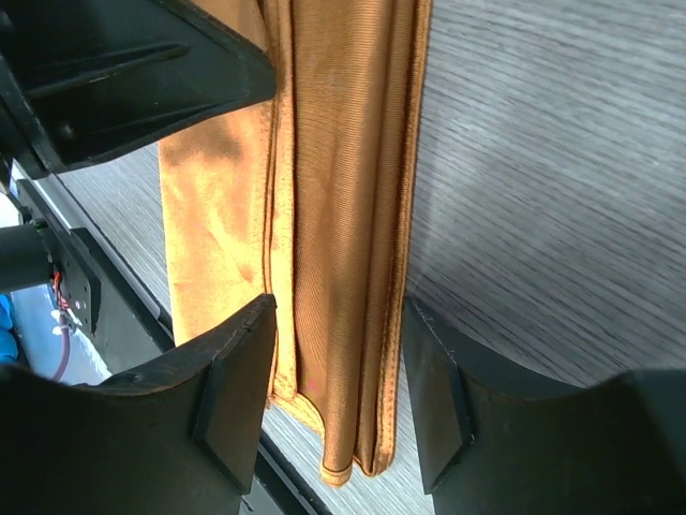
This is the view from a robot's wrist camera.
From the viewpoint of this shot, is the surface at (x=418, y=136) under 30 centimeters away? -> yes
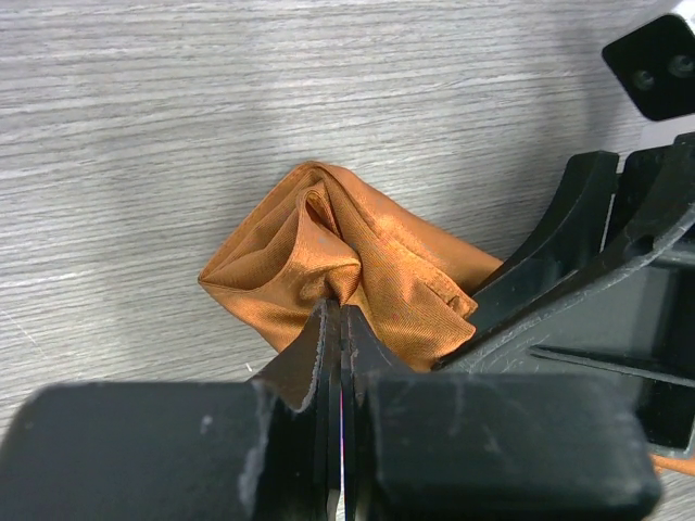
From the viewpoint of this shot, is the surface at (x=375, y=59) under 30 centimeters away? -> yes
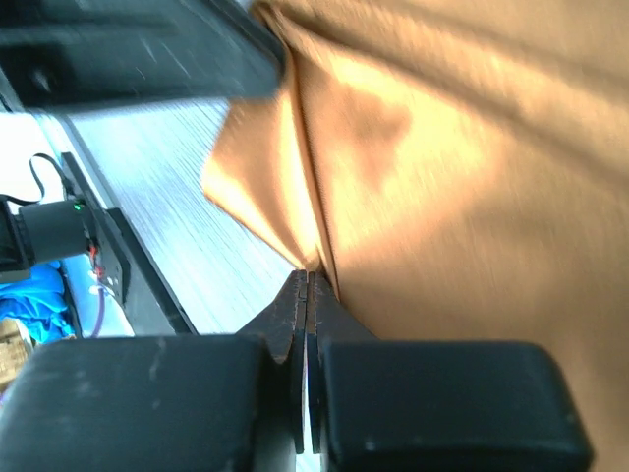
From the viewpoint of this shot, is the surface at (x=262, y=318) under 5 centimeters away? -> no
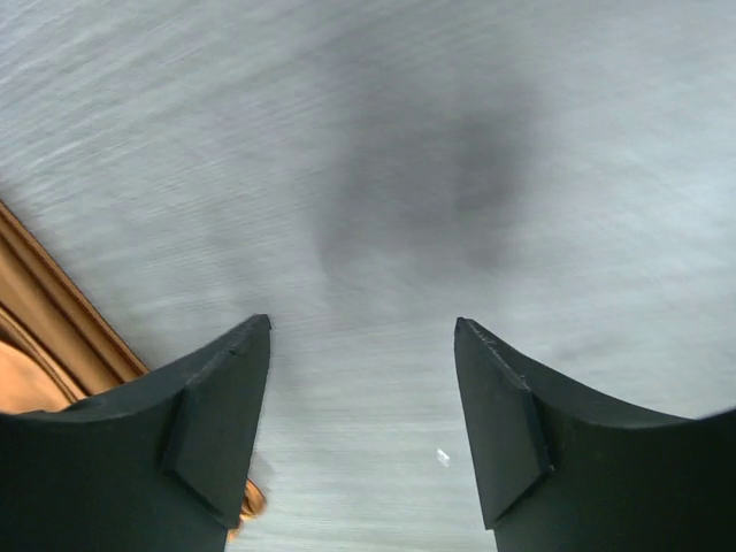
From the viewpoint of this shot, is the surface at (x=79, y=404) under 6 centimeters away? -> no
